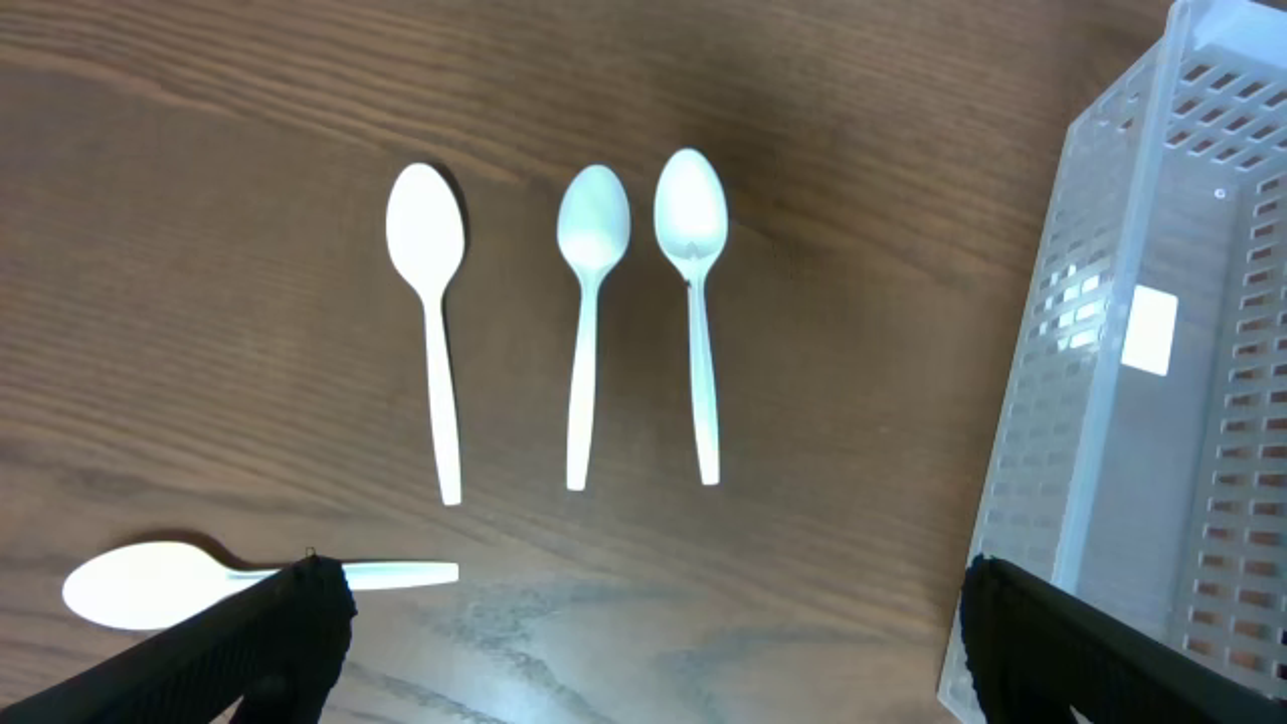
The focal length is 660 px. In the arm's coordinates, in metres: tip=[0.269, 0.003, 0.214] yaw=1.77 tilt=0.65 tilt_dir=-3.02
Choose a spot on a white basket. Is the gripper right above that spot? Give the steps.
White basket: at (1133, 505)
Spot straight below the gripper: (617, 522)
Offset right in the image ≈ 0.260 m
Offset up in the image ≈ 0.010 m
Image right, in the arm's axes = (cos(yaw), sin(yaw)) = (cos(1.77), sin(1.77)) = (-0.198, 0.980)
Image up, in the arm's axes = (-sin(yaw), cos(yaw)) = (-0.980, -0.198)
Move = offset right × image right + offset up × image up = 0.260 × (-0.198, 0.980) + 0.010 × (-0.980, -0.198) = (-0.061, 0.253) m
New position = tip + move = (0.269, 0.003) + (-0.061, 0.253) = (0.208, 0.256) m
Length of the move = √((-0.061)² + 0.253²) = 0.260 m
Lined up (within 0.02 m)? 0.260 ≥ 0.02, so no
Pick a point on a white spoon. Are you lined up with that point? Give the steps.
White spoon: at (423, 218)
Spot straight below the gripper: (617, 522)
Offset right in the image ≈ -0.101 m
Offset up in the image ≈ 0.149 m
Image right, in the arm's axes = (cos(yaw), sin(yaw)) = (cos(1.77), sin(1.77)) = (-0.198, 0.980)
Image up, in the arm's axes = (-sin(yaw), cos(yaw)) = (-0.980, -0.198)
Move = offset right × image right + offset up × image up = -0.101 × (-0.198, 0.980) + 0.149 × (-0.980, -0.198) = (-0.126, -0.128) m
New position = tip + move = (0.269, 0.003) + (-0.126, -0.128) = (0.143, -0.125) m
Length of the move = √((-0.126)² + (-0.128)²) = 0.180 m
Lined up (within 0.02 m)? 0.180 ≥ 0.02, so no
